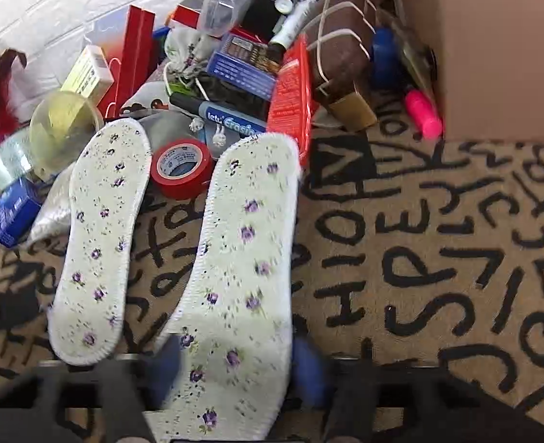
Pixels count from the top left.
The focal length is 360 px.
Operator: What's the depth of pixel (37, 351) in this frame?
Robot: About 0.197 m.
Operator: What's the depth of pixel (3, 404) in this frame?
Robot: About 0.055 m.
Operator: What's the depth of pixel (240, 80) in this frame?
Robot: About 0.253 m.
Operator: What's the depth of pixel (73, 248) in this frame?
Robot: About 0.230 m.
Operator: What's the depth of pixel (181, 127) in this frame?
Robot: About 0.297 m.
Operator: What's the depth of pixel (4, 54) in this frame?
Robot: About 0.398 m.
